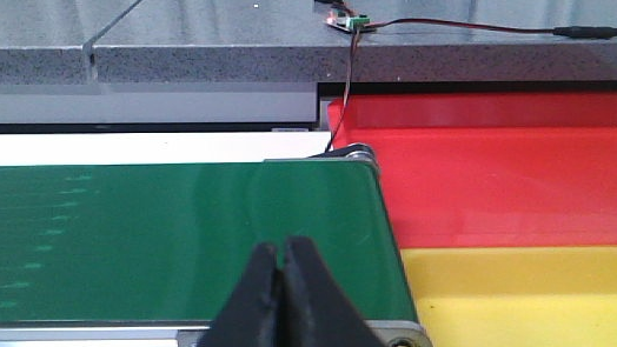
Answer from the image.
**The yellow plastic tray @ (543, 332) right of the gripper?**
Yep

**Give the horizontal offset in the image from the fingertips to the red plastic tray @ (485, 169). Measure in centimeters. Round it. Use signs: + is right.**
18

